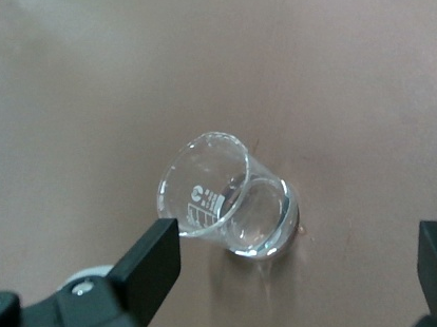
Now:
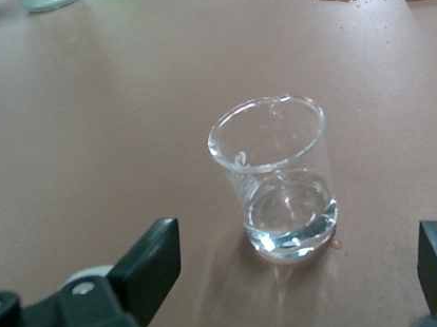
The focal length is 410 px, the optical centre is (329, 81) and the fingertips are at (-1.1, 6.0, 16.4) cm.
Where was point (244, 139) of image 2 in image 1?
[193, 178]
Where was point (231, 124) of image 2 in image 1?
[178, 169]
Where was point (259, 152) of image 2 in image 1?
[211, 182]
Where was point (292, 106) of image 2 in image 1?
[224, 137]
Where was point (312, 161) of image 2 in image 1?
[261, 174]
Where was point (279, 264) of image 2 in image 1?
[260, 260]
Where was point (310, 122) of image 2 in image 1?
[245, 148]
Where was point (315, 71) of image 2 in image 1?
[252, 36]
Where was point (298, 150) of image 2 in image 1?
[243, 173]
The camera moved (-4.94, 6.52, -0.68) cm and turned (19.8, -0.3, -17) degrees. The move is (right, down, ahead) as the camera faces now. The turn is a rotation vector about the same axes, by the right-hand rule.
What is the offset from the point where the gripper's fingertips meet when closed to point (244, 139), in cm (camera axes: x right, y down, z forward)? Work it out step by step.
Same point in image 1: (193, 178)
Lens distortion: small
With the camera's turn undone = (193, 178) rotated by (-19.8, 0.3, 17) degrees = (129, 291)
Shift in y = 291 - 139 = 152 px
Pixels from centre = 291 - 81 = 210 px
Depth = (focal length * move down - pixels from centre * move ahead) / shift = (410 * 6.52 - 210 * (-0.68)) / 152 = (2673.2 - (-142.8)) / 152 = 2816 / 152 = 18.5 cm
Right of the camera = (x - centre x) * depth / focal length = (244 - 329) * 18.5 / 410 = -3.8 cm
Down from the camera = (y - centre y) * depth / focal length = (139 - 81) * 18.5 / 410 = 2.6 cm
Offset = (right, down, depth) - fingertips = (-3.8, 2.6, 18.5) - (-1.1, 6.0, 16.4) = (-2.7, -3.4, 2.1) cm
Would closing now pinch that exact spot? no
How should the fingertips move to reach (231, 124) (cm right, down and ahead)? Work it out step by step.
Same point in image 1: (178, 169)
Lens distortion: small
With the camera's turn undone = (178, 169) rotated by (-19.8, 0.3, 17) degrees = (117, 275)
Shift in y = 275 - 124 = 151 px
Pixels from centre = 275 - 81 = 194 px
Depth = (focal length * move down - pixels from centre * move ahead) / shift = (410 * 6.52 - 194 * (-0.68)) / 151 = (2673.2 - (-131.92)) / 151 = 2805.12 / 151 = 18.6 cm
Right of the camera = (x - centre x) * depth / focal length = (231 - 329) * 18.6 / 410 = -4.4 cm
Down from the camera = (y - centre y) * depth / focal length = (124 - 81) * 18.6 / 410 = 2.0 cm
Offset = (right, down, depth) - fingertips = (-4.4, 2.0, 18.6) - (-1.1, 6.0, 16.4) = (-3.3, -4.0, 2.2) cm
Would closing now pinch that exact spot? no
